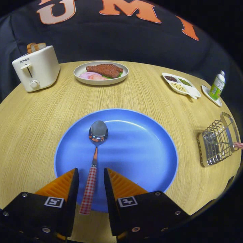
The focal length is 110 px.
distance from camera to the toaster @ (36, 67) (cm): 22.9
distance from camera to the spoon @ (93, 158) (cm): 15.9
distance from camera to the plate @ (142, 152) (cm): 19.4
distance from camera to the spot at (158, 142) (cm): 20.7
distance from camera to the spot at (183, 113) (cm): 28.7
